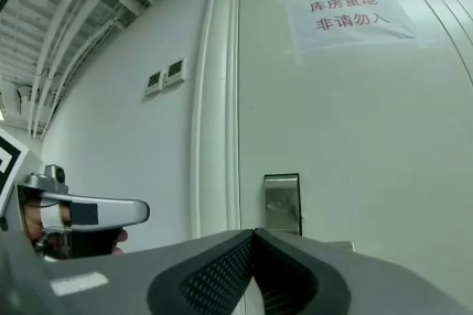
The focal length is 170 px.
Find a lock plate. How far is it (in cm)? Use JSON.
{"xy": [282, 203], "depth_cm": 30.6}
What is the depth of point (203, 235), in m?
0.341
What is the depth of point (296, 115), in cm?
32.8
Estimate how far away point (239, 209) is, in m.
0.344
